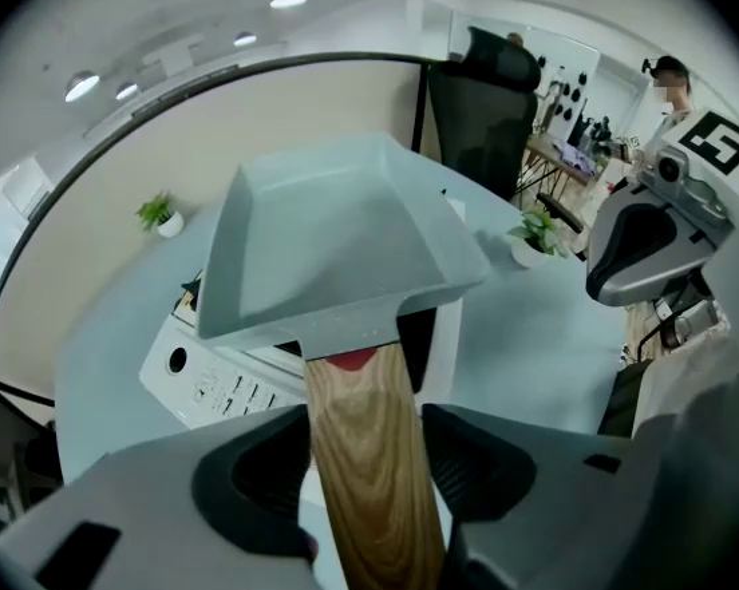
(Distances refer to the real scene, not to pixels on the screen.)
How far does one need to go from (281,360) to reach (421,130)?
885mm

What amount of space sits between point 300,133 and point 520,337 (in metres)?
0.625

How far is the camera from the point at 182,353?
12.5 cm

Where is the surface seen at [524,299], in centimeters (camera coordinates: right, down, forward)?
(22.0, 0.3, 24.9)

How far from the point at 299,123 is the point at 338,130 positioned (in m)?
0.120

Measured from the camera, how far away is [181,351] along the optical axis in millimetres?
126

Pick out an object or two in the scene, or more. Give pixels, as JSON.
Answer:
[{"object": "handle", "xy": [368, 476]}]

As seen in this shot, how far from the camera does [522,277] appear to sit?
0.884 feet

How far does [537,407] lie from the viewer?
173mm

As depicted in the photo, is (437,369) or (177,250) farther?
(177,250)

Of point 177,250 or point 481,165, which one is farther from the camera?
point 481,165

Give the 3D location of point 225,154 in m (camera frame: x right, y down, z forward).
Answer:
(-0.318, -0.323, 0.345)

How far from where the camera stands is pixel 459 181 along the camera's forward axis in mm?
413

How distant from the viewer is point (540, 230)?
0.239 m

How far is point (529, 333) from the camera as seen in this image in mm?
221

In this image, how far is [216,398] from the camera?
4.48 inches

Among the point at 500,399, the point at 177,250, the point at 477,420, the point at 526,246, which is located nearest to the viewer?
the point at 477,420

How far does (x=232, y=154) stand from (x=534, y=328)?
0.658 m
